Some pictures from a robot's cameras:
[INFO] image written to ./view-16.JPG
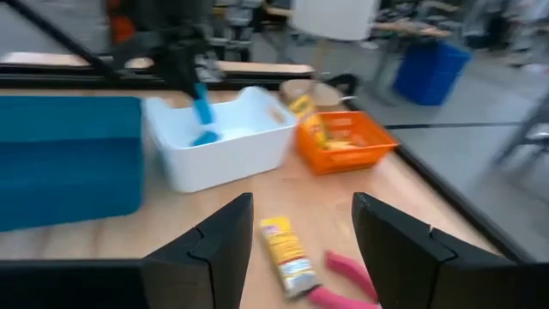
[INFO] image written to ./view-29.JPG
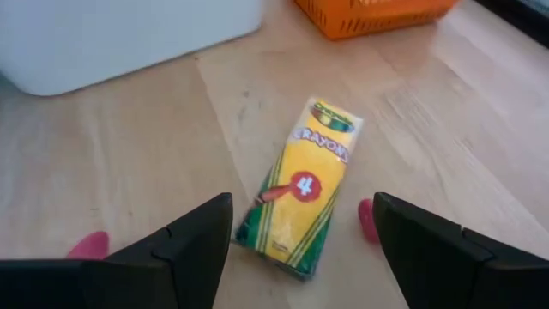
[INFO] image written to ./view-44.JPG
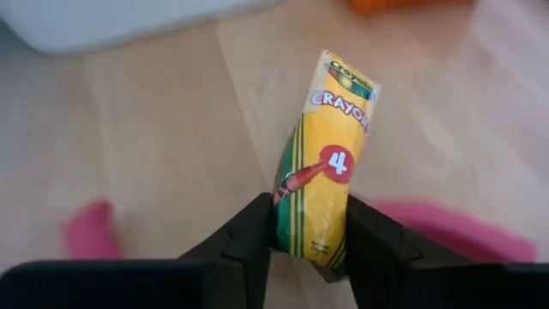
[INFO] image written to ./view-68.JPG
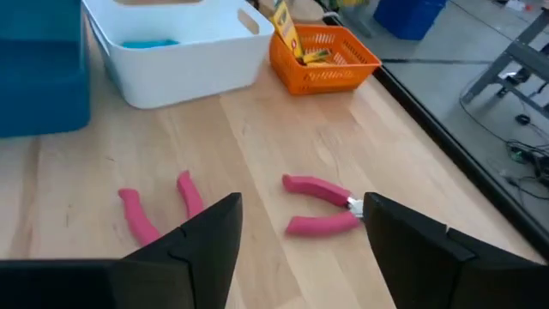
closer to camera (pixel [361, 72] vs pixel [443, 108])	Pixel [361, 72]
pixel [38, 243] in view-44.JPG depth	0.10 m
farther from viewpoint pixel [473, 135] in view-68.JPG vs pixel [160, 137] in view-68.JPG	Pixel [473, 135] in view-68.JPG
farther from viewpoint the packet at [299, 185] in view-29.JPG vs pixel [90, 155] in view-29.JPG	Pixel [90, 155] in view-29.JPG
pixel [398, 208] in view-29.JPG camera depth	0.09 m
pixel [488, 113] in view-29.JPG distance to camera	0.19 m
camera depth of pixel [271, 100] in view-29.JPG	0.18 m
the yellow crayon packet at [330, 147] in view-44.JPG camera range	0.10 m
